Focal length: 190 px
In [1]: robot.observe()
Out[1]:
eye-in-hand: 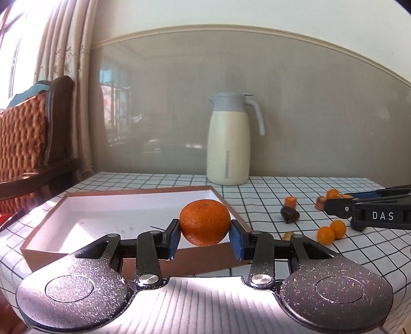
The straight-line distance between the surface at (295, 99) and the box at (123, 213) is 0.66 metres.
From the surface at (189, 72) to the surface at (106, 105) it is 0.35 metres.
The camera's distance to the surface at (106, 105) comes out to 0.65 metres.
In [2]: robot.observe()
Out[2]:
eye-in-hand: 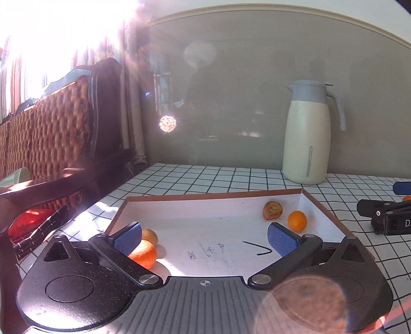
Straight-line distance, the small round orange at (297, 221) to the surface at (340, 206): 0.17 metres.
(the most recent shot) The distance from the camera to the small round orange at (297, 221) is 0.27 metres.
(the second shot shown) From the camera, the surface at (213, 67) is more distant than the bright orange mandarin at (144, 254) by 0.34 metres.
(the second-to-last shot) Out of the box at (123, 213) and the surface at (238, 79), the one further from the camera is the surface at (238, 79).
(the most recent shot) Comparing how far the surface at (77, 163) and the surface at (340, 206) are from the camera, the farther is the surface at (77, 163).
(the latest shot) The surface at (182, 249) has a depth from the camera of 0.26 metres.
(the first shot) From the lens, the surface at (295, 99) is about 0.61 metres away.
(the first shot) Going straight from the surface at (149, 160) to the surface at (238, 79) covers 0.44 metres.
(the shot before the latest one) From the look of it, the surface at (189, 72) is 0.61 metres from the camera.
